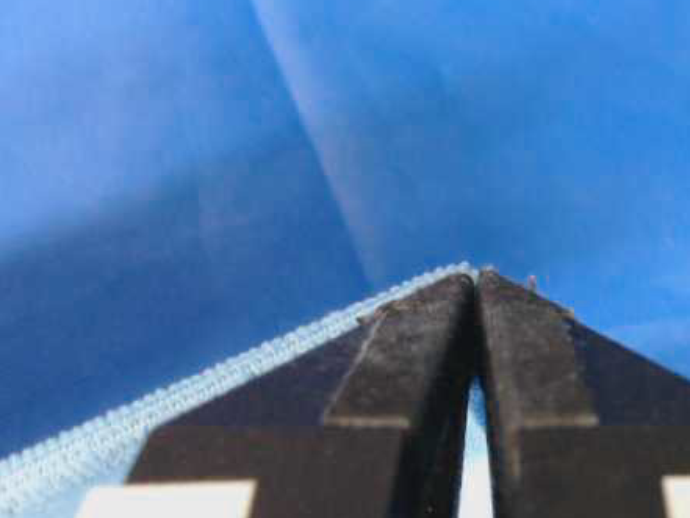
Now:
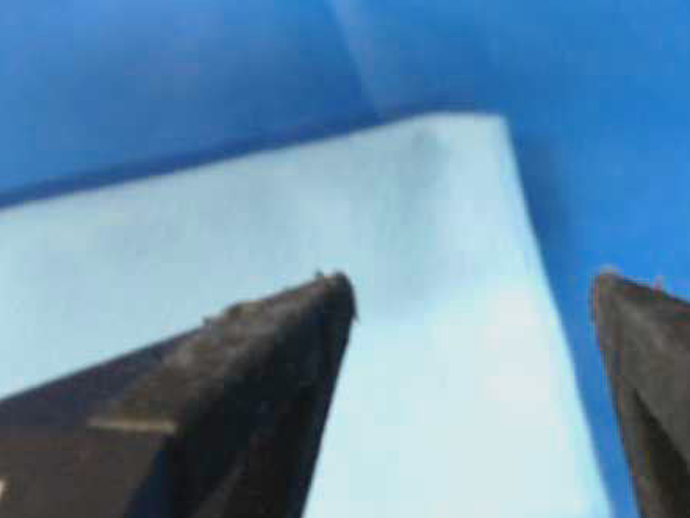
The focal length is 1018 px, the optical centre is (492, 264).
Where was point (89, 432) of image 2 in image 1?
on the gripper
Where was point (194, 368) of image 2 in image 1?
on the gripper
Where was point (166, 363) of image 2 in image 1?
on the gripper
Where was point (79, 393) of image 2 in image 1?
on the gripper
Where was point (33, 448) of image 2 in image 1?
on the gripper
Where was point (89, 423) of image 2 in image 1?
on the gripper
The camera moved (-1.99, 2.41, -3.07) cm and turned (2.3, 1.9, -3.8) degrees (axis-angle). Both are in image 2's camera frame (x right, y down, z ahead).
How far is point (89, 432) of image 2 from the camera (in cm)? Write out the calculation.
Match in image 1: it moves with the camera, so can't triangulate
Estimated depth ~ 8.8 cm
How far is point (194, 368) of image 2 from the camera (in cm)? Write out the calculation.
Match in image 1: it moves with the camera, so can't triangulate
Estimated depth ~ 10.5 cm
